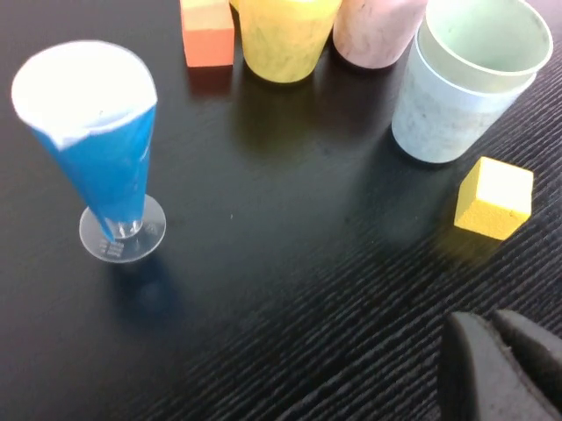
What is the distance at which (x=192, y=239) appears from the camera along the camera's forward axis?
34.4cm

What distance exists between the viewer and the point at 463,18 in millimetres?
348

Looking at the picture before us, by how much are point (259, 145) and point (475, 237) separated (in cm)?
16.6

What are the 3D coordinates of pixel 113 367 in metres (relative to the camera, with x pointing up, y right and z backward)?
(-0.083, -0.093, -0.295)

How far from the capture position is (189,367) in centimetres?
30.0

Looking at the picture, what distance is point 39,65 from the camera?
0.234m

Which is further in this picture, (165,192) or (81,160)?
(165,192)

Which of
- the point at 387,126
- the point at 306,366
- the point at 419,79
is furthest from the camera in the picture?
the point at 387,126

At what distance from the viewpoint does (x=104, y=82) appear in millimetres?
233

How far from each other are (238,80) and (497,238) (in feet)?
0.744

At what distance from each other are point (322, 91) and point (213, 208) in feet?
0.464

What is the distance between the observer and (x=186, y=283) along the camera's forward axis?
0.327m

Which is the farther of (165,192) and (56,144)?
(165,192)

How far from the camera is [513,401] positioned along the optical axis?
7.7cm

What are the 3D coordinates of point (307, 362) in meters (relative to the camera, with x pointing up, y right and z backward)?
(-0.085, 0.014, -0.309)

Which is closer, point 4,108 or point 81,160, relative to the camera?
point 81,160

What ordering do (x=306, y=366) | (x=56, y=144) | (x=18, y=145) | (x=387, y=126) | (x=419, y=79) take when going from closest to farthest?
1. (x=56, y=144)
2. (x=306, y=366)
3. (x=419, y=79)
4. (x=18, y=145)
5. (x=387, y=126)

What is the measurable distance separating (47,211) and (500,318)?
304 mm

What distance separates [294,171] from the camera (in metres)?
0.383

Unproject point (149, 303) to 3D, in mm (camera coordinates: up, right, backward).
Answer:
(-52, -79, -318)

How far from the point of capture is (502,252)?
36.7cm

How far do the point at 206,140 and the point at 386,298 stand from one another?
16.9cm

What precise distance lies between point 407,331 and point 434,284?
3.9 centimetres
